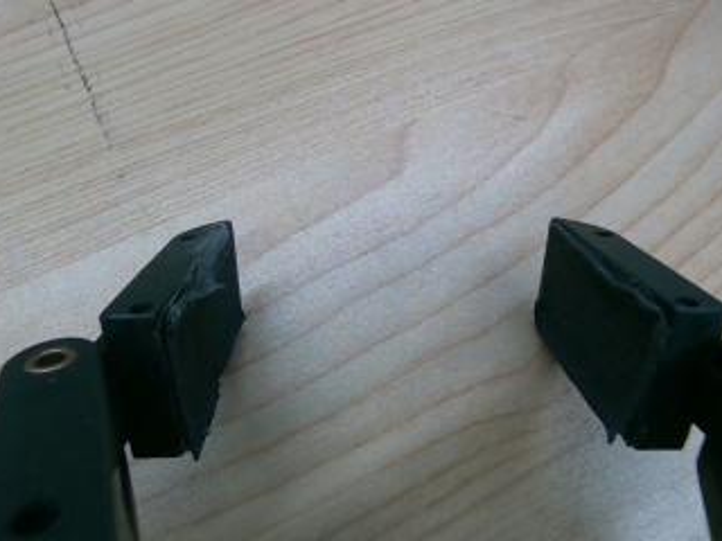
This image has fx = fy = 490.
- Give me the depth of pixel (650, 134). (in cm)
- 13.0 centimetres
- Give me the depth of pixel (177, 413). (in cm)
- 7.0 centimetres
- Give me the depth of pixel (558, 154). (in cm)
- 12.7 centimetres
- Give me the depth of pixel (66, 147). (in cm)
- 12.6 centimetres
